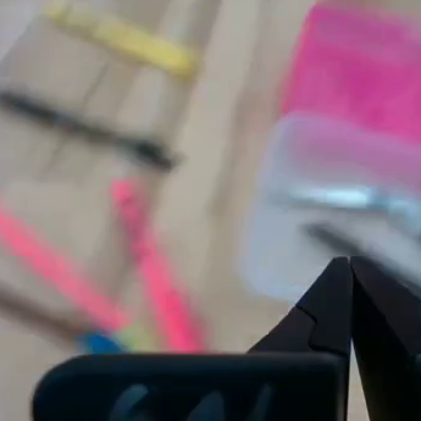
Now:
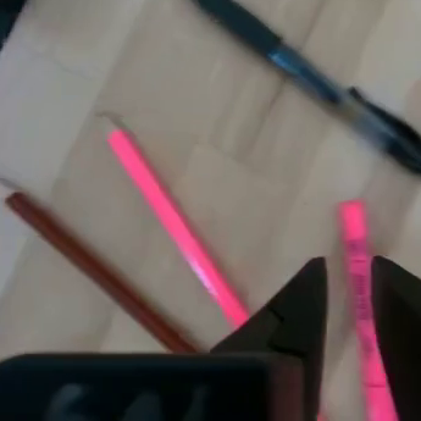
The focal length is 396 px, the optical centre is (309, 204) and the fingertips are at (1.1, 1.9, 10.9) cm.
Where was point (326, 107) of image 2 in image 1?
[97, 140]
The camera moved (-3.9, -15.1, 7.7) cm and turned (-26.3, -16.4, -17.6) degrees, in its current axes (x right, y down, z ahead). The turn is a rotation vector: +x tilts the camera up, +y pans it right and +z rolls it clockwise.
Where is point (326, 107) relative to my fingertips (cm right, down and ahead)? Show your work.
Match in image 1: (97, 140)
Lens distortion: small
With the camera's turn undone = (97, 140) rotated by (26.3, 16.4, 17.6) degrees = (257, -114)
Shift in y = -114 - 107 = -221 px
Pixels from centre = -114 - 204 = -318 px
Depth = (focal length · move down - pixels from centre · move ahead) / shift = (396 · (-15.1) - (-318) · 7.7) / (-221) = (-5979.6 - (-2448.6)) / (-221) = -3531 / (-221) = 16.0 cm
Right of the camera = (x - centre x) · depth / focal length = (326 - 309) · 16.0 / 396 = 0.7 cm
Down from the camera = (y - centre y) · depth / focal length = (107 - 204) · 16.0 / 396 = -3.9 cm
Offset = (right, down, depth) - fingertips = (0.7, -3.9, 16.0) - (1.1, 1.9, 10.9) = (-0.4, -5.8, 5.1) cm
Would the fingertips close on that exact spot? no
